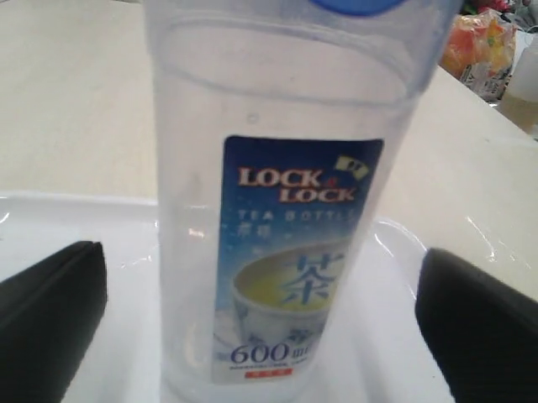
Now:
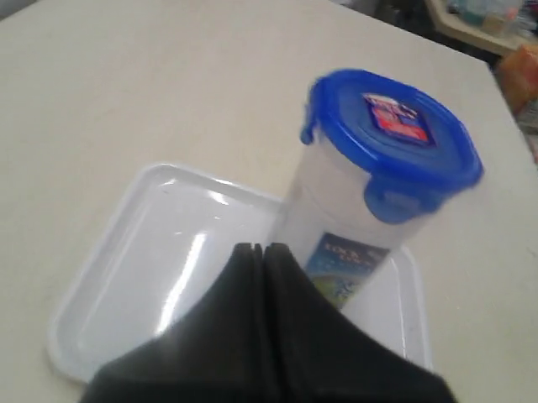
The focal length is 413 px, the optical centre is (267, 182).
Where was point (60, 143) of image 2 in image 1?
out of view
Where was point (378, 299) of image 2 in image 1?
[397, 298]
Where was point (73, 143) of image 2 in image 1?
out of view
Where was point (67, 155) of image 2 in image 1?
out of view
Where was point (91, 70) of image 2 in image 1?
out of view
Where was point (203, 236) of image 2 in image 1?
hidden
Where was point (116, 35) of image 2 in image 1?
out of view
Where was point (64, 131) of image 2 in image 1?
out of view
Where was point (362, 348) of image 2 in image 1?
on the gripper
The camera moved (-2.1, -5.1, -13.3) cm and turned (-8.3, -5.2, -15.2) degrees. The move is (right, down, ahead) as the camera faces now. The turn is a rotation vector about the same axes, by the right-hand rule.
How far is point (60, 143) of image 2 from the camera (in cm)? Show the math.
In image 1: out of view, so can't triangulate
Depth ~ 36.4 cm
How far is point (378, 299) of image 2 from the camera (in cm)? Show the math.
In image 1: (397, 298)
Lens distortion: small
Without the rotation = (397, 298) rotated by (8.3, 5.2, 15.2) degrees = (406, 273)
Parallax in x = 406 - 378 = 28 px
Pixels from centre = 406 - 267 = 139 px
Depth = (focal length * move right - pixels from centre * move ahead) / parallax = (413 * (-2.1) - 139 * (-13.3)) / 28 = (-867.3 - (-1848.7)) / 28 = 981.4 / 28 = 35.0 cm
